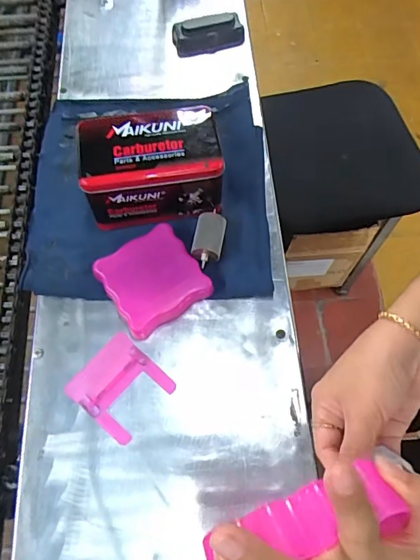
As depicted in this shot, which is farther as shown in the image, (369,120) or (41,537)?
(369,120)

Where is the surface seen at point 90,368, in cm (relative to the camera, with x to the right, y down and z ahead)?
(-12.7, 9.4, 47.0)

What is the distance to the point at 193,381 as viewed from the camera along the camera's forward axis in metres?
0.485

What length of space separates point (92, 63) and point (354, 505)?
68.8 centimetres

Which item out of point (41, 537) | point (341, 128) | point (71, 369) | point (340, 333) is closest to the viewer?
point (41, 537)

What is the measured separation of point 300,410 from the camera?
471mm

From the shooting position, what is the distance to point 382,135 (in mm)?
980

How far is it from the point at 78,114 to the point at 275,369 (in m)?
0.447

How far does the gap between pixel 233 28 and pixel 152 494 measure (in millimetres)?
657

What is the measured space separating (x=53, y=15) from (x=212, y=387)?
68.7 centimetres

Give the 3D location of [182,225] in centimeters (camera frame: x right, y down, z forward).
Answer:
(-3.5, -6.9, 56.0)

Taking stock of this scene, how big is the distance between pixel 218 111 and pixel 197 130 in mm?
134

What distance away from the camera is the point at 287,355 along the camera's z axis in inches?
19.56

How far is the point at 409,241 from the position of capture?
54.77 inches

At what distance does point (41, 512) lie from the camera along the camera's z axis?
43.4 cm

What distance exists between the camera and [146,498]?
437 mm

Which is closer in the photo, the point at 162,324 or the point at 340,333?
the point at 162,324

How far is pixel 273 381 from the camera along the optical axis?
1.597ft

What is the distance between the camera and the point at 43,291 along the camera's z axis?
0.516m

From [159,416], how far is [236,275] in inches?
7.11

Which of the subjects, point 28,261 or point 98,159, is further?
point 28,261

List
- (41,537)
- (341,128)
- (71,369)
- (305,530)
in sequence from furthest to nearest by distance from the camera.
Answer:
(341,128), (71,369), (41,537), (305,530)

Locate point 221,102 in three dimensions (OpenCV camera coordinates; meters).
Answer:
(0.016, -0.253, 0.630)
